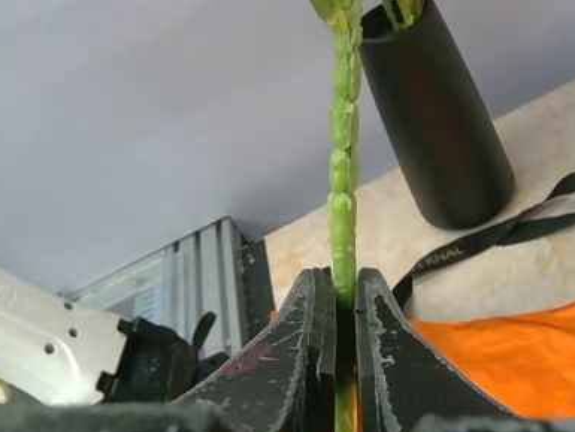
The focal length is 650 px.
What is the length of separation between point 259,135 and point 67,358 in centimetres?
36.0

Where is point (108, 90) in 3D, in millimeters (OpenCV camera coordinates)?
(-182, -130, 686)

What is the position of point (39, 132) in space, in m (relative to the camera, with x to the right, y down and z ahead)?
(-0.257, -0.088, 0.706)

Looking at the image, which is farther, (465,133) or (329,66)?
(329,66)

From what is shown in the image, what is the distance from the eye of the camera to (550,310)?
0.500 m

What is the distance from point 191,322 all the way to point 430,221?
276 mm

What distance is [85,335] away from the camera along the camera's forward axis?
0.471m

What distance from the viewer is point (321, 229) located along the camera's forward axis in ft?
2.327

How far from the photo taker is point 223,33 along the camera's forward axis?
660mm

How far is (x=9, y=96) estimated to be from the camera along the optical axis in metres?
0.677

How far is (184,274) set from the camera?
0.771 m

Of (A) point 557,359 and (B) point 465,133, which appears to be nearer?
(A) point 557,359

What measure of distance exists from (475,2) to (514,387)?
41.2 centimetres

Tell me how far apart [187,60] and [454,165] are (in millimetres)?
299

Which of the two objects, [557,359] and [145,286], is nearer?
[557,359]

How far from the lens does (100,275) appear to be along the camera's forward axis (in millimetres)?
840

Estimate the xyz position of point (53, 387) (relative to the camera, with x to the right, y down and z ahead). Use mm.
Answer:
(-155, 114, 455)

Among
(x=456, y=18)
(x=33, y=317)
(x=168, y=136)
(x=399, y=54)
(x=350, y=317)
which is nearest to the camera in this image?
(x=350, y=317)

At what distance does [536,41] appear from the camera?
0.703 metres

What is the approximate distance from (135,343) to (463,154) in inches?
12.11

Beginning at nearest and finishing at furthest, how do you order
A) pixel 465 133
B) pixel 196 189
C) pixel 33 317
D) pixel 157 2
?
pixel 33 317 → pixel 465 133 → pixel 157 2 → pixel 196 189

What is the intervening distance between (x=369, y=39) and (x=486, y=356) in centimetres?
26.3

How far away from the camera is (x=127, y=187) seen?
0.765 m
